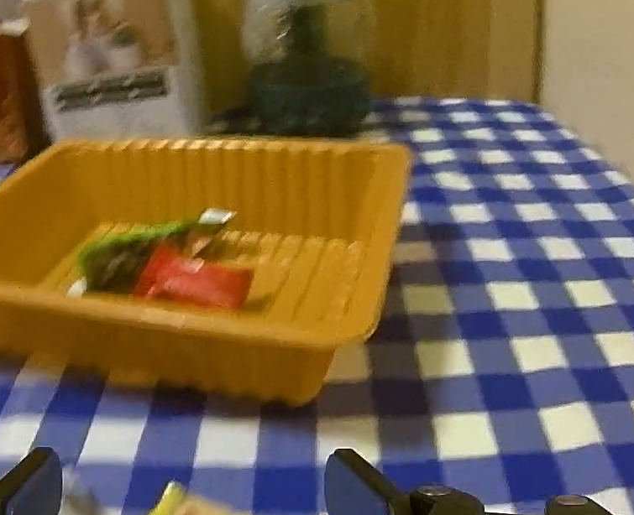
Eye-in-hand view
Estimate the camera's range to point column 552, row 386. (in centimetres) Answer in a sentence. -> Point column 552, row 386 sits 30.6 cm from the camera.
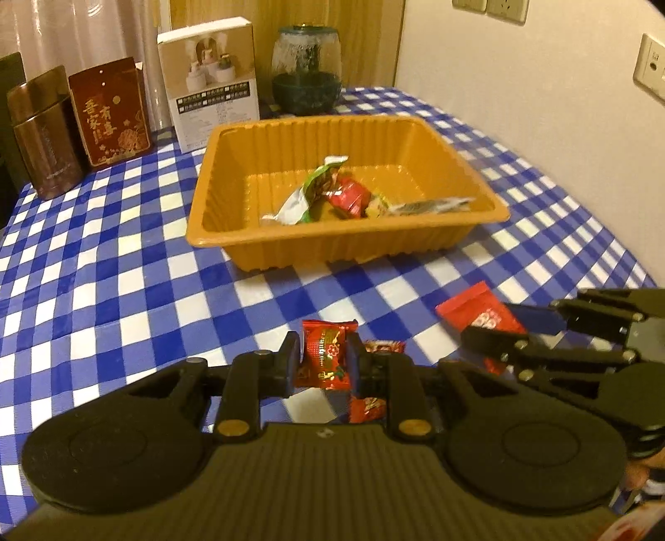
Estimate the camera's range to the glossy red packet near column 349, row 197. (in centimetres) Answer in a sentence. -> The glossy red packet near column 349, row 197 sits 29.8 cm from the camera.
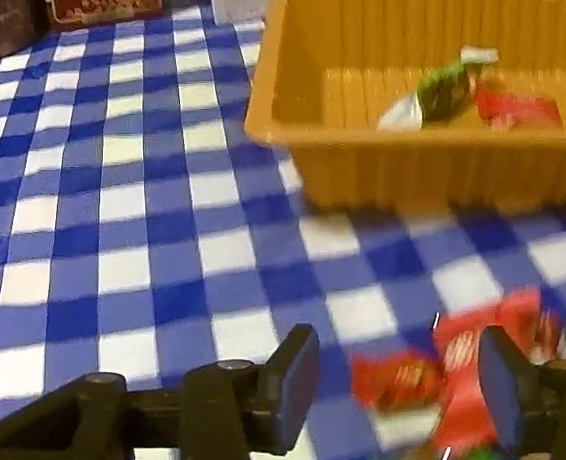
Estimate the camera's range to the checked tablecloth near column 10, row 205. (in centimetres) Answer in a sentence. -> The checked tablecloth near column 10, row 205 sits 35.1 cm from the camera.
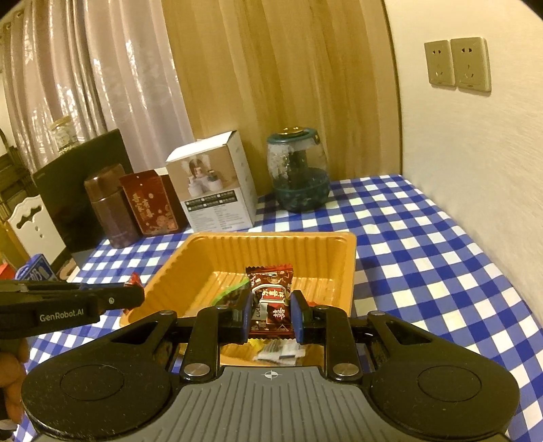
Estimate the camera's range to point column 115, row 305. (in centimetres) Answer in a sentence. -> Point column 115, row 305 sits 17.0 cm from the camera.
